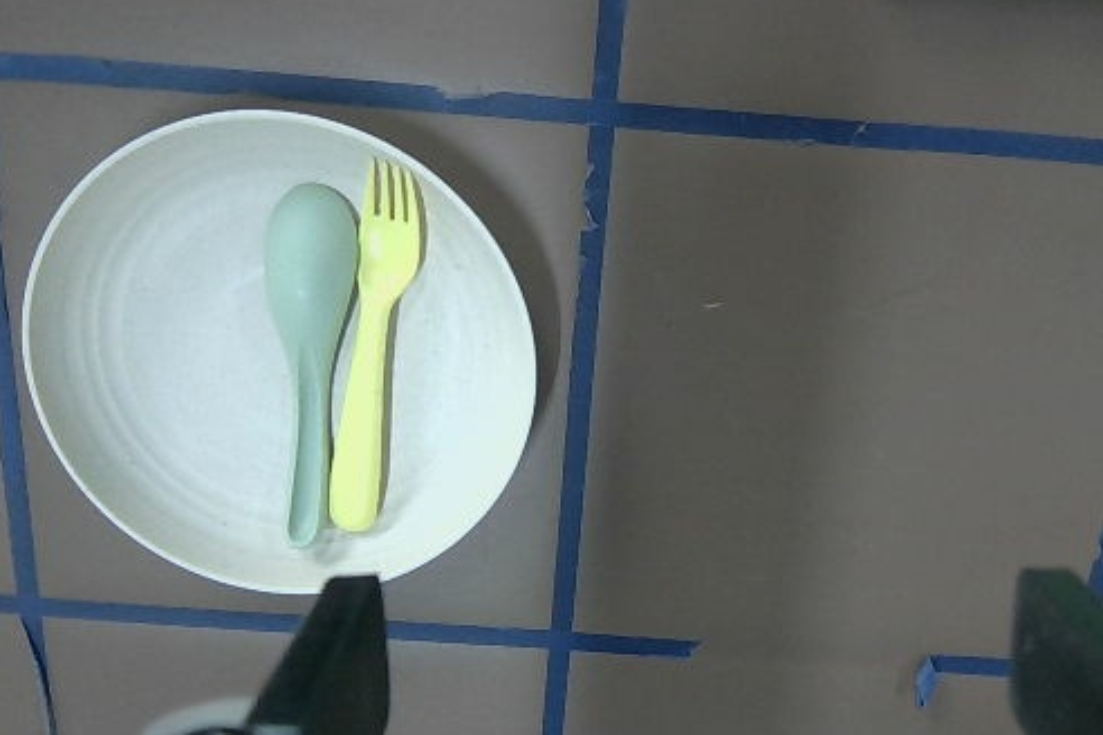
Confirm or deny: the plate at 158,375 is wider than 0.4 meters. Nope.
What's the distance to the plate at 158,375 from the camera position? 43.2 centimeters or so.
